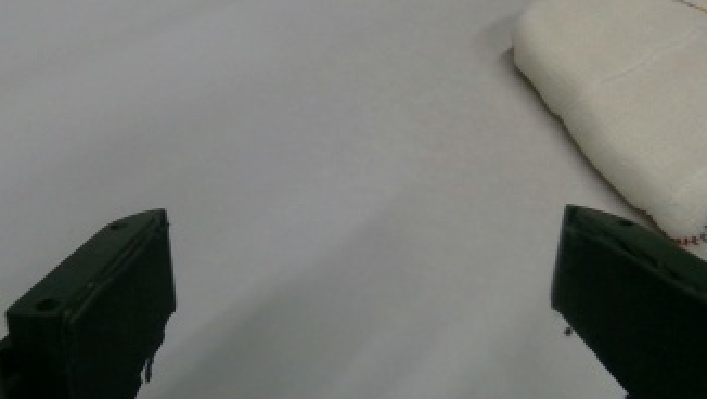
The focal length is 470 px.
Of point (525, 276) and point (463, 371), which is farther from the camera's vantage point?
point (525, 276)

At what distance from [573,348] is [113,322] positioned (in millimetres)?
134

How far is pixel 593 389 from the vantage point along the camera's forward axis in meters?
0.143

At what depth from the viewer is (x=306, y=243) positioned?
15.1 cm

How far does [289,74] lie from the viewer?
0.190 meters

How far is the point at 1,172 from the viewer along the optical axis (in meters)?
0.143

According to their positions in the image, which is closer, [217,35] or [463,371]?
[463,371]

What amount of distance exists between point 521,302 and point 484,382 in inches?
1.19

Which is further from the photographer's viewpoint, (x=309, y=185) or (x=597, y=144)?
(x=597, y=144)

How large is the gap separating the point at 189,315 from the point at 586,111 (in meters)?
0.164

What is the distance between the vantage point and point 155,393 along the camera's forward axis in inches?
4.67

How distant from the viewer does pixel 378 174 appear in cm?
17.1

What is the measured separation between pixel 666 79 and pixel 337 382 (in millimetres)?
182

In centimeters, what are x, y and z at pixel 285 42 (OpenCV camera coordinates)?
(-2.9, -6.7, 20.0)

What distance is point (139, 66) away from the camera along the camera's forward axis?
0.178m

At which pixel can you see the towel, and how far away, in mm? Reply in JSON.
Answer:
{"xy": [664, 107], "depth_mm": 193}

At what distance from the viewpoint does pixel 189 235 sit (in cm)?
14.5

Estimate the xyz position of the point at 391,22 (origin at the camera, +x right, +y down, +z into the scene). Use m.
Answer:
(0.017, -0.081, 0.219)
